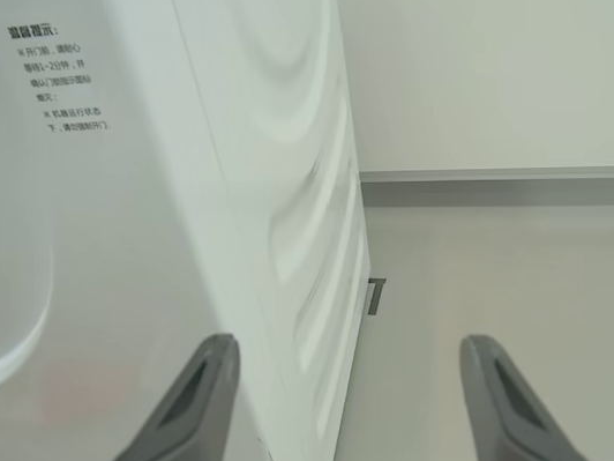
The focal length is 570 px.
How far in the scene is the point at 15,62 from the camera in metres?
0.24

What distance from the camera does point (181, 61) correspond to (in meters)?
0.27

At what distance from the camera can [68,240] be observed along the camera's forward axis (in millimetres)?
290

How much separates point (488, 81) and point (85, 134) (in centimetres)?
66.6

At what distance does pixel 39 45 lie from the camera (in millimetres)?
235

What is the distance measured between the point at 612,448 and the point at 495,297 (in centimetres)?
25.0

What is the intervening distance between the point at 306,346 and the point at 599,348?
0.39 m

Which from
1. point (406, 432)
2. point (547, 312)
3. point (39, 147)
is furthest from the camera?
point (547, 312)

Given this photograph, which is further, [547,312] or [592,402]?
[547,312]

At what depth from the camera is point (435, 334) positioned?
69.4cm

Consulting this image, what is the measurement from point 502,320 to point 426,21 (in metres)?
0.40

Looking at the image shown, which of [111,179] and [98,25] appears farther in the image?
[111,179]

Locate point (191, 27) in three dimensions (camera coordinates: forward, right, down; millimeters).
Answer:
(281, -55, -95)

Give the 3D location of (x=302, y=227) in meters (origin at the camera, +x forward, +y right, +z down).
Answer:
(0.461, -0.004, -0.002)

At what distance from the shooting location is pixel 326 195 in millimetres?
543

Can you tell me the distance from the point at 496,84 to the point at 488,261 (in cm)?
24.4

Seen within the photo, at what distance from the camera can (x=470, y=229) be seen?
875 millimetres

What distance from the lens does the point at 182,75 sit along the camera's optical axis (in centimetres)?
27.0

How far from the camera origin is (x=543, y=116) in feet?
2.67

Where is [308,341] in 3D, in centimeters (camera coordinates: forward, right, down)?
(47.1, 0.1, 9.4)

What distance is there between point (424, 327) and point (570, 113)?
14.69 inches

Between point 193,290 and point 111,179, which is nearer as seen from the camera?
point 111,179

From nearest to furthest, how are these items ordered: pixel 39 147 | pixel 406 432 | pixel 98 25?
pixel 98 25, pixel 39 147, pixel 406 432
